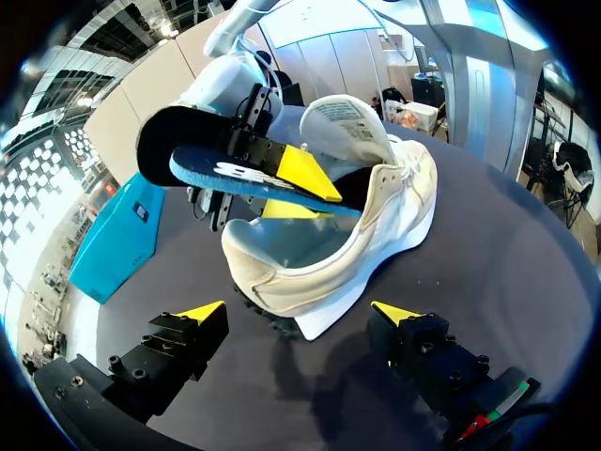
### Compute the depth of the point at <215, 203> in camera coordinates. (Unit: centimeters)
about 16.7 cm

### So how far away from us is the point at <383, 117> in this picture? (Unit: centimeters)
about 193.2 cm

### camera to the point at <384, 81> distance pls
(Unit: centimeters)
about 202.9 cm

